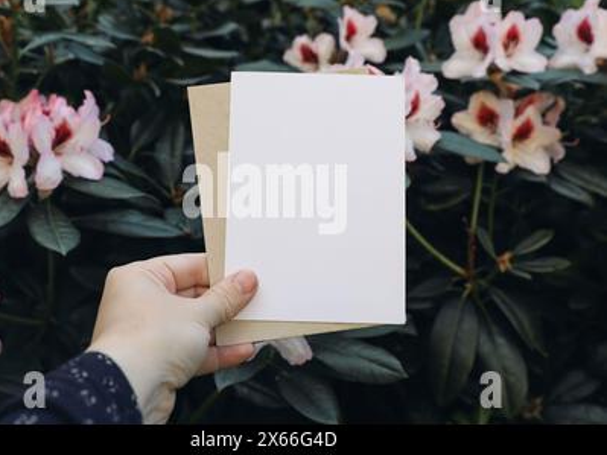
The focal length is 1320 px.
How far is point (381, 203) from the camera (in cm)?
93.7
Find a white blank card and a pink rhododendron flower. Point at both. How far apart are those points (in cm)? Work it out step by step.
White blank card: at (317, 195), depth: about 93.5 cm
Pink rhododendron flower: at (44, 137), depth: about 107.4 cm
Gap across the image: about 22.2 cm
Depth gap = 107.4 - 93.5 = 13.9 cm
Distance = sqrt(gap across the image^2 + depth gap^2) = sqrt(22.2^2 + 13.9^2) = 26.2 cm
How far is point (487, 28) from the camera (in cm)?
120.6
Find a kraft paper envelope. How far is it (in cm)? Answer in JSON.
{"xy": [213, 227], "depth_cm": 93.1}
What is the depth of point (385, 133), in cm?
94.6
